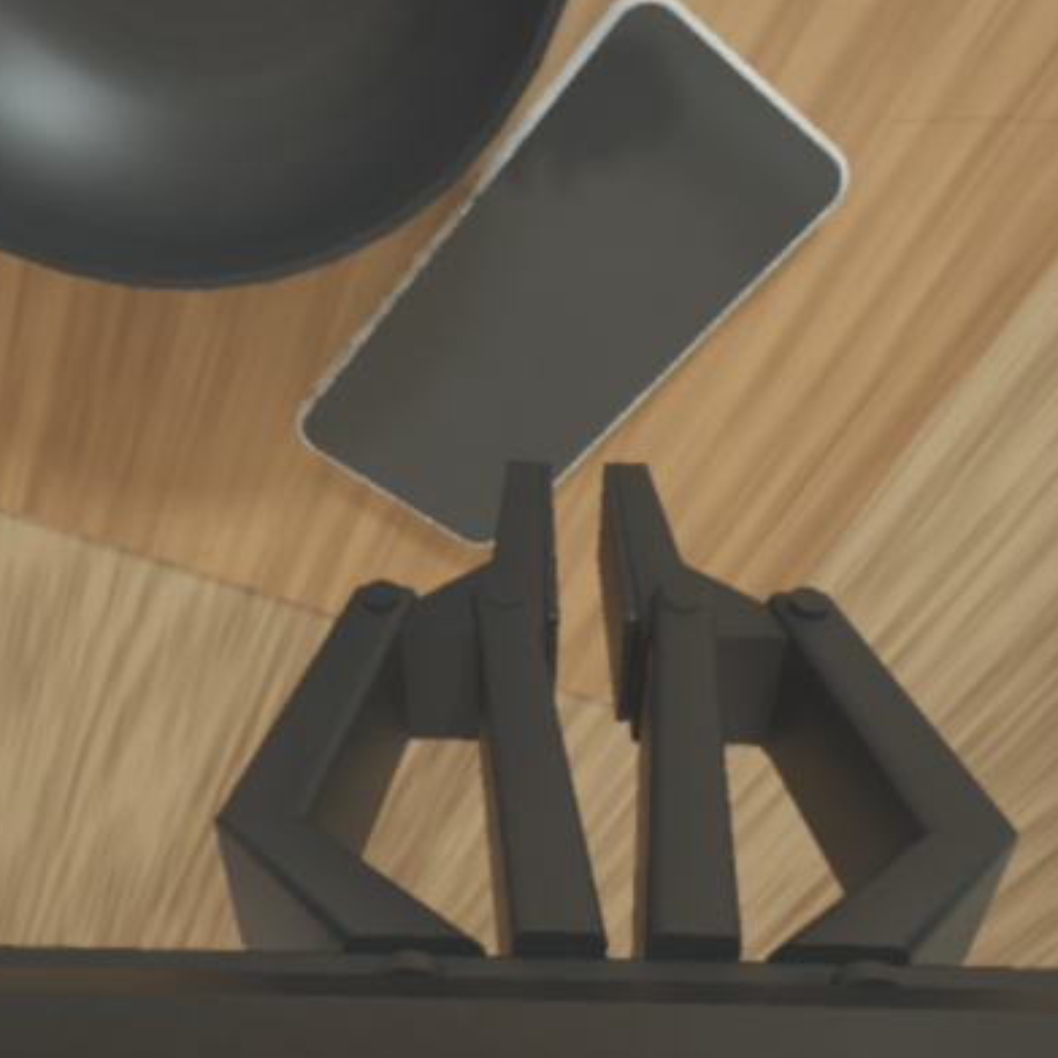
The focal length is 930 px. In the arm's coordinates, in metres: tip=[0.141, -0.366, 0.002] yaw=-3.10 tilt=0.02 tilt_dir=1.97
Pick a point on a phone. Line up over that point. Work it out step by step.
Phone: pixel (575, 269)
Where the gripper would land: (552, 273)
Error right in the picture ≈ 0.005 m
Error up in the picture ≈ 0.002 m
Picture right, in the arm's axes = (cos(yaw), sin(yaw)) = (cos(-3.10), sin(-3.10)) = (-0.999, -0.042)
Picture up, in the arm's axes = (-sin(yaw), cos(yaw)) = (0.042, -0.999)
Move = error right × picture right + error up × picture up = 0.005 × (-0.999, -0.042) + 0.002 × (0.042, -0.999) = (-0.005, -0.002) m
New position = tip + move = (0.141, -0.366) + (-0.005, -0.002) = (0.136, -0.368) m
Distance to move = √((-0.005)² + (-0.002)²) = 0.005 m
Lined up to begin with (within 0.02 m)? 0.005 < 0.02, so yes
